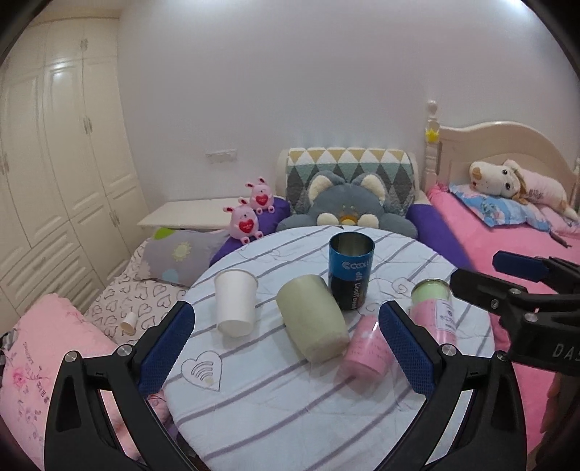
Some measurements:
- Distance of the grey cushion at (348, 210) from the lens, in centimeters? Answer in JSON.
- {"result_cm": 95.4}
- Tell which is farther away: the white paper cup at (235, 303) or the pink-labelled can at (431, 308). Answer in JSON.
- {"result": "white paper cup"}
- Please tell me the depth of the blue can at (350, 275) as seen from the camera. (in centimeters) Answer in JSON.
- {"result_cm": 29.6}
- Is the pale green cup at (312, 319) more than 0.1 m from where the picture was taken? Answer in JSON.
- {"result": true}
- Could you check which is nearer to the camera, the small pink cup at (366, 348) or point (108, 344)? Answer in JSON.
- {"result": "small pink cup at (366, 348)"}
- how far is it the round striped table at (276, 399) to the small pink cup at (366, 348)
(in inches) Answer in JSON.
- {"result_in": 4.9}
